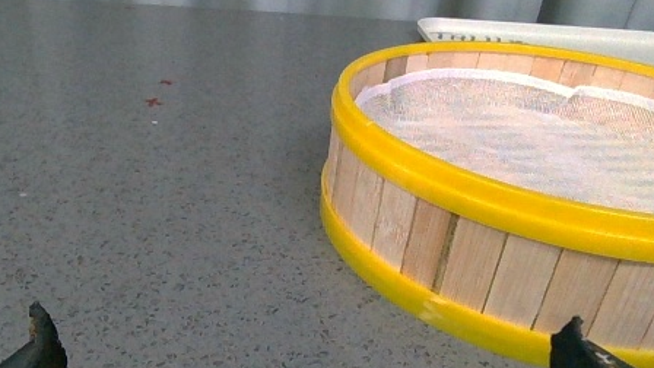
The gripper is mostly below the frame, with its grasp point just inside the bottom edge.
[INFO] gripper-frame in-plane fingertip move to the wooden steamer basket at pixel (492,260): Right 78 millimeters / down 44 millimeters.
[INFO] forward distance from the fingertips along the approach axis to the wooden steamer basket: 97 millimeters.
